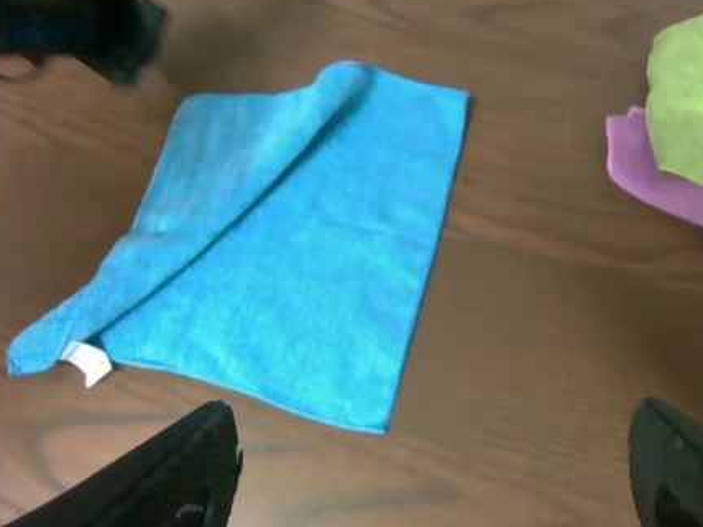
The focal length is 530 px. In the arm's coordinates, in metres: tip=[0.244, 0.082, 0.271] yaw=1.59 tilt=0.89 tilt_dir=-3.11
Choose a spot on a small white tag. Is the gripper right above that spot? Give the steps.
Small white tag: pixel (89, 357)
Going straight down, the gripper lands at: (432, 491)
Gap right in the picture ≈ -0.247 m
Gap up in the picture ≈ 0.086 m
Picture right, in the arm's axes = (cos(yaw), sin(yaw)) = (cos(1.59), sin(1.59)) = (-0.019, 1.000)
Picture up, in the arm's axes = (-sin(yaw), cos(yaw)) = (-1.000, -0.019)
Move = gap right × picture right + gap up × picture up = -0.247 × (-0.019, 1.000) + 0.086 × (-1.000, -0.019) = (-0.081, -0.249) m
Goal = tip + move = (0.244, 0.082) + (-0.081, -0.249) = (0.163, -0.167) m
Distance to move = √((-0.081)² + (-0.249)²) = 0.262 m
Lined up (within 0.02 m)? 0.262 ≥ 0.02, so no
